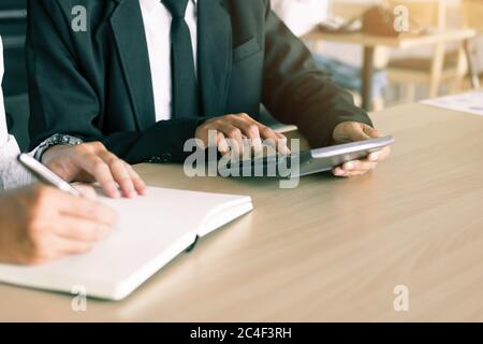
the silver pen z-depth (centimetres) ... 143
